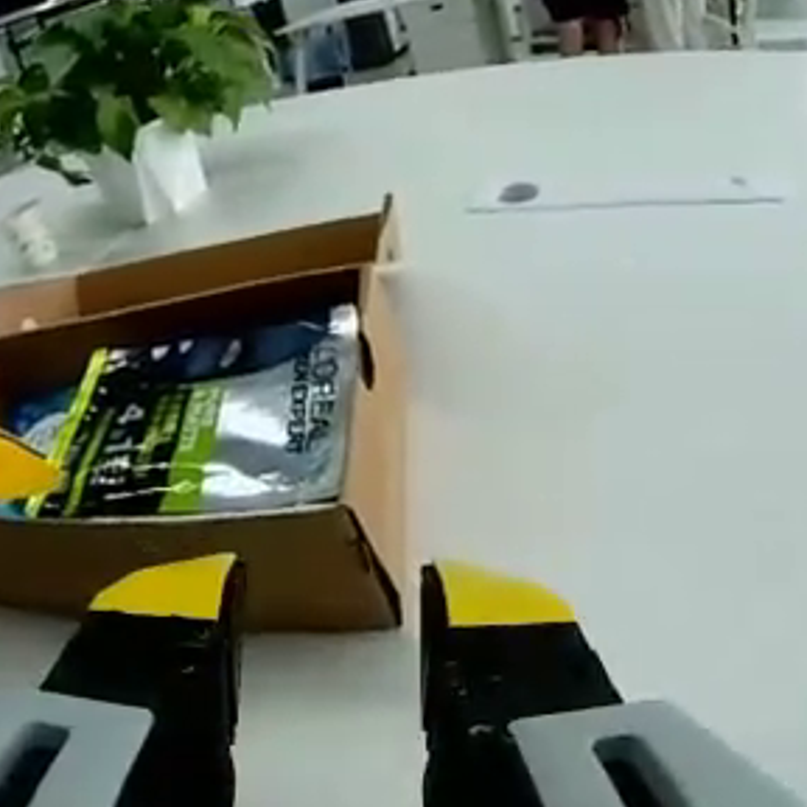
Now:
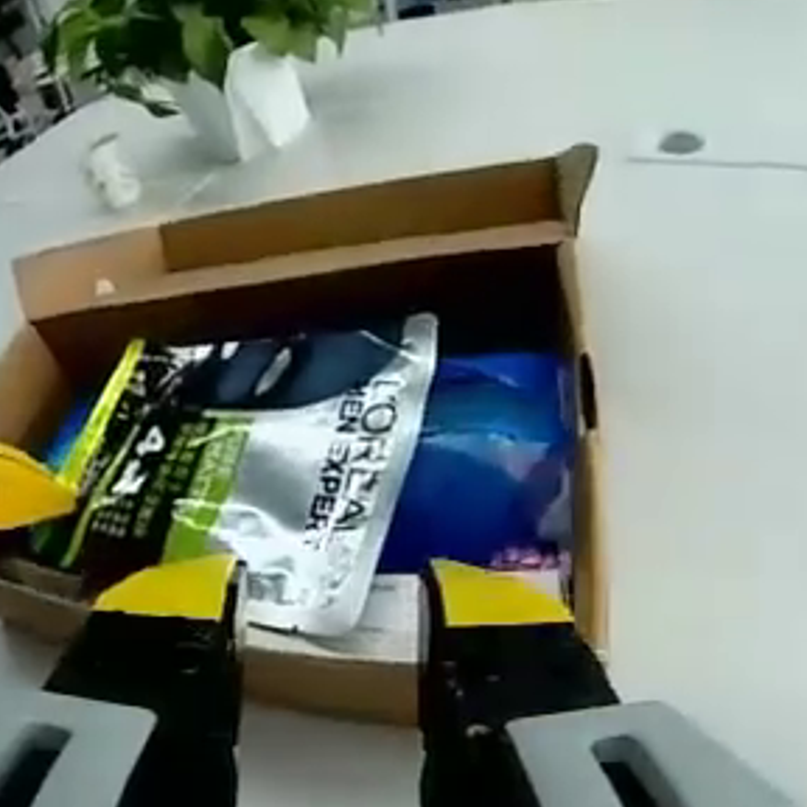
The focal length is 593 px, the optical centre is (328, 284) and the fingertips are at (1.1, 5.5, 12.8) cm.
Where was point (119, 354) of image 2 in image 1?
[86, 355]
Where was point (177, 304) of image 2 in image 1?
[91, 326]
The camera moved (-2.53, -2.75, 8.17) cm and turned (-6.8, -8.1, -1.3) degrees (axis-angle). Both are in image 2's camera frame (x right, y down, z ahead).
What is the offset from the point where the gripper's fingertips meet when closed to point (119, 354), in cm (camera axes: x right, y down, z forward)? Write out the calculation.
In image 1: (86, 355)
Lens distortion: too large to triangulate
Depth by eye ≈ 31.3 cm
Right of the camera ≈ -11.6 cm
Down from the camera ≈ 3.9 cm
From the fingertips = (right, down, depth) − fingertips = (-11.6, 3.9, 31.3) − (1.1, 5.5, 12.8) = (-12.7, -1.6, 18.5) cm
Would closing now pinch that exact spot? no
